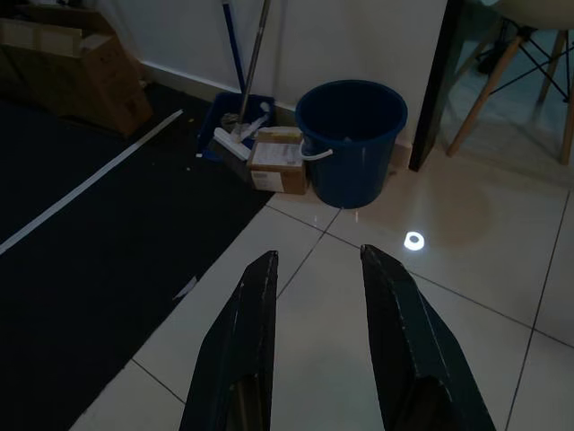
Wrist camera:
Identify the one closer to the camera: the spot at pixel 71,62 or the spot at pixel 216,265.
The spot at pixel 216,265
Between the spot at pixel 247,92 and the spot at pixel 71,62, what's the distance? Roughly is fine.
55cm
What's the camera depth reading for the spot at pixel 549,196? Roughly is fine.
103cm
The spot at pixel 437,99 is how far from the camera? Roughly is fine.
94cm
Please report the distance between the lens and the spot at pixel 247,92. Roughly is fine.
107cm
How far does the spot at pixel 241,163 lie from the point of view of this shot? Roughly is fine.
112cm
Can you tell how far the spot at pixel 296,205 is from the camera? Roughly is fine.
107cm
